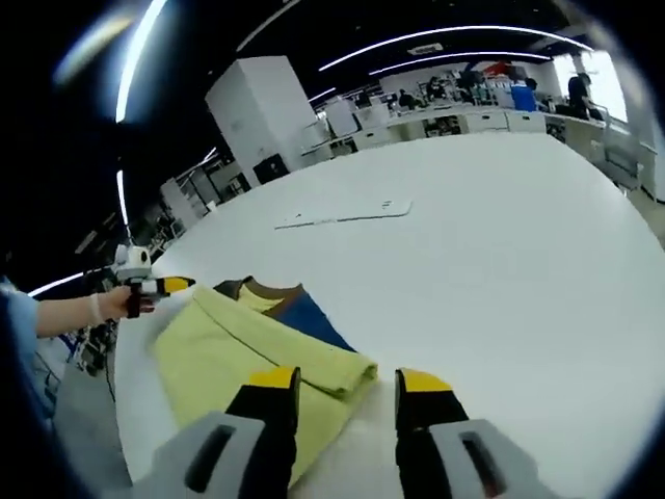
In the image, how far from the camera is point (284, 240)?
1.267 ft

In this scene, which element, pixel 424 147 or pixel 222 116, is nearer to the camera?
pixel 424 147

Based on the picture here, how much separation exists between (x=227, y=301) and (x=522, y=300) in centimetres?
32.2

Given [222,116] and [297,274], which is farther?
[222,116]

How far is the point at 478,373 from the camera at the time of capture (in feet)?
0.36

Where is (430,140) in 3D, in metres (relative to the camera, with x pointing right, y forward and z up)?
(0.305, 0.634, 0.439)

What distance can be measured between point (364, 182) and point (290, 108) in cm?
273.4

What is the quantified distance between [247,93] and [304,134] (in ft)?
3.27

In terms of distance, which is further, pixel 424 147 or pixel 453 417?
pixel 424 147

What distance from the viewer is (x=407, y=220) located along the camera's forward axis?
11.01 inches

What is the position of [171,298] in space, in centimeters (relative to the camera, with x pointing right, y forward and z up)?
(-41.9, 41.2, -8.0)

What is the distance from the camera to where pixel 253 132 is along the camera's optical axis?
225.4 cm

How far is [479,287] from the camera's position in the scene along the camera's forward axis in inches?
6.26

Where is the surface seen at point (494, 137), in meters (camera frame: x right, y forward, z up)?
(0.470, 0.477, 0.401)

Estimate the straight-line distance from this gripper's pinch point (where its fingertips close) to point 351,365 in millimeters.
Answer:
10

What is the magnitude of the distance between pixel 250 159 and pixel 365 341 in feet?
10.22

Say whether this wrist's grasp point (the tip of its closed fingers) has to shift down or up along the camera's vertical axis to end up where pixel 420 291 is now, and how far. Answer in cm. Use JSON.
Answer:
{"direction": "up", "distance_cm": 3.3}

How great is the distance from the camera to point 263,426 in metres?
0.05

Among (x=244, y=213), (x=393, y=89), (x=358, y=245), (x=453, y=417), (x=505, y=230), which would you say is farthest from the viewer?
(x=393, y=89)

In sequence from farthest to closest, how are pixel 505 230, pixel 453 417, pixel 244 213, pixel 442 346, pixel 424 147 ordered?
1. pixel 244 213
2. pixel 424 147
3. pixel 505 230
4. pixel 442 346
5. pixel 453 417

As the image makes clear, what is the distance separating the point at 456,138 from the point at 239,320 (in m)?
0.78

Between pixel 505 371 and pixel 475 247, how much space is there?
0.431 feet

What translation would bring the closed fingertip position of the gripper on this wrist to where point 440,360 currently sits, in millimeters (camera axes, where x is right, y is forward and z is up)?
(54, 2, -9)

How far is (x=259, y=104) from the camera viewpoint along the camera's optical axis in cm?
195.0

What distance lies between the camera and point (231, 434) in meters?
0.05

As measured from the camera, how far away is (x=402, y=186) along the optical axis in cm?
37.8

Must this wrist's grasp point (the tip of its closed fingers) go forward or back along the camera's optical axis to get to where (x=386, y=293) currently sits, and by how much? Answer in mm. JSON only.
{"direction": "forward", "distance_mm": 69}
